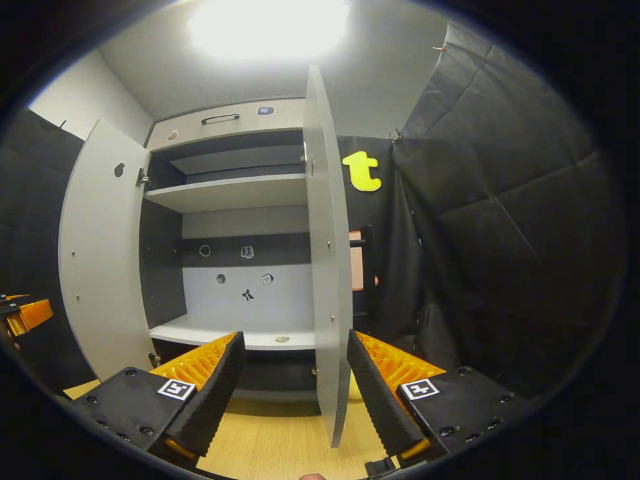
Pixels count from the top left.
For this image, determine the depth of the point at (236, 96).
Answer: 32.7 cm.
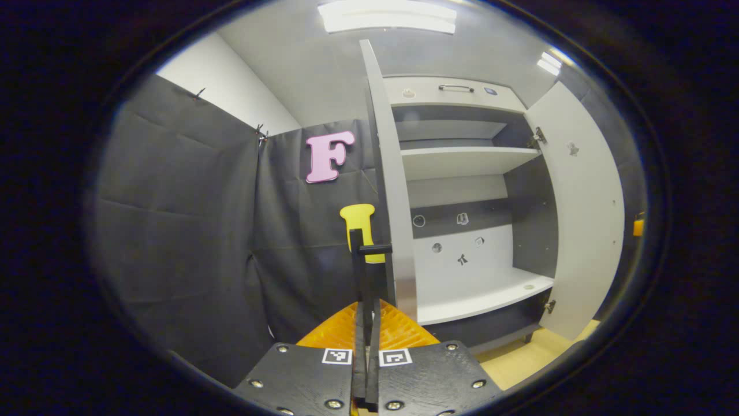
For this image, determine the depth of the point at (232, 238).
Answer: 37.5 cm.
